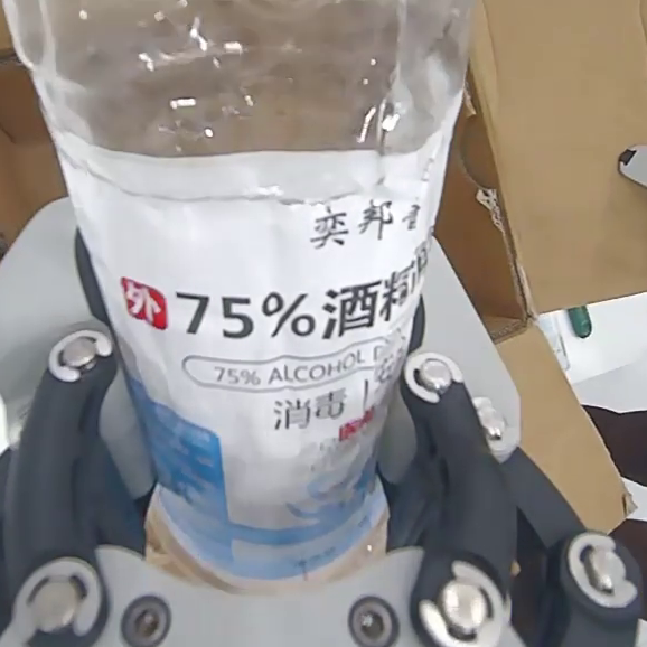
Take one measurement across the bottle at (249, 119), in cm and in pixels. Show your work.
Physical span ≈ 5.7 cm
Endpoints: (46, 119), (453, 119)
Span in the image = 453 − 46 = 407 px
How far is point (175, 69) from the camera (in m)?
0.07
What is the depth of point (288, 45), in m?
0.06
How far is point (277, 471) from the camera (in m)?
0.09
